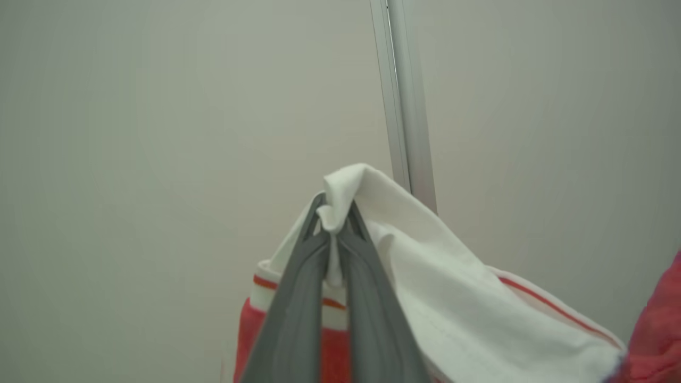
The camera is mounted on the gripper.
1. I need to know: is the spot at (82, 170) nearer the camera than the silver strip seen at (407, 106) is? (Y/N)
Y
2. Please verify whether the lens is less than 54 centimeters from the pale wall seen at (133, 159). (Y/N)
Y
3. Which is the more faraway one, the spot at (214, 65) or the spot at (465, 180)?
the spot at (465, 180)
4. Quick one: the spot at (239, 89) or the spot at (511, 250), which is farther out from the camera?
the spot at (511, 250)
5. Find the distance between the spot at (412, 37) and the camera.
approximately 41.0 centimeters
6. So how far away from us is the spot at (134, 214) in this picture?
approximately 32.2 centimeters
